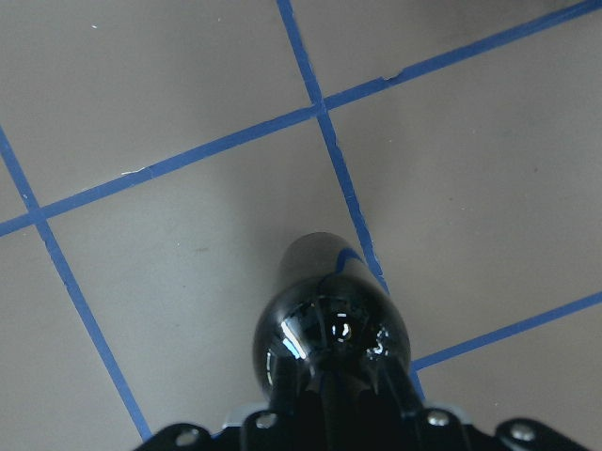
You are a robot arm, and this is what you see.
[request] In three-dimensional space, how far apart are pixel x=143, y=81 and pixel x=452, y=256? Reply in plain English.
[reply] The actual distance between pixel x=143, y=81 and pixel x=452, y=256 is close to 28.8 cm.
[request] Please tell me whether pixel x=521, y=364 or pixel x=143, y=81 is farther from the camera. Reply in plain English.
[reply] Of pixel x=521, y=364 and pixel x=143, y=81, the one farther from the camera is pixel x=521, y=364.
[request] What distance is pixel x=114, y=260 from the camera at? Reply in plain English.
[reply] The depth of pixel x=114, y=260 is 36.0 cm.
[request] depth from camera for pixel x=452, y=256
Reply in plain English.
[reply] Looking through the camera, pixel x=452, y=256 is about 37.2 cm away.
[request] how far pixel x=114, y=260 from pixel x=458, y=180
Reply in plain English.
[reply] The 3D distance between pixel x=114, y=260 and pixel x=458, y=180 comes to 29.2 cm.
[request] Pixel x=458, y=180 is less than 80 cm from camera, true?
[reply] yes
